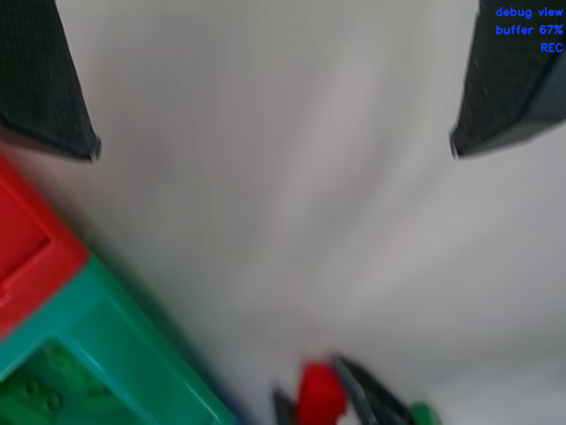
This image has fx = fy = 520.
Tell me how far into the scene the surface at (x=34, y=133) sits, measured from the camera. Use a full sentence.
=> The range from the camera to the surface at (x=34, y=133) is 82 mm.
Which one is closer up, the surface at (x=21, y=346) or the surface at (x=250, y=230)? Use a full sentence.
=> Comparing the surface at (x=21, y=346) with the surface at (x=250, y=230), the nearer to the camera is the surface at (x=21, y=346).
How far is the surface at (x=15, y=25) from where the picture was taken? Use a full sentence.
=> Relative to the camera, the surface at (x=15, y=25) sits at a depth of 74 mm.
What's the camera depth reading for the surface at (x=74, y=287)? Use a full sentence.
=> Looking through the camera, the surface at (x=74, y=287) is about 194 mm away.
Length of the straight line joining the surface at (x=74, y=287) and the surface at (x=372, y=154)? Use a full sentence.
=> distance from the surface at (x=74, y=287) to the surface at (x=372, y=154) is roughly 121 mm
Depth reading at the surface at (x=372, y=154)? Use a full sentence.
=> The surface at (x=372, y=154) has a depth from the camera of 191 mm.
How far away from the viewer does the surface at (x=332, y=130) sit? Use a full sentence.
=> The picture puts the surface at (x=332, y=130) at a depth of 185 mm.
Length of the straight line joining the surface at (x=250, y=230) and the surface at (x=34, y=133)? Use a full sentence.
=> The direct distance between the surface at (x=250, y=230) and the surface at (x=34, y=133) works out to 140 mm.
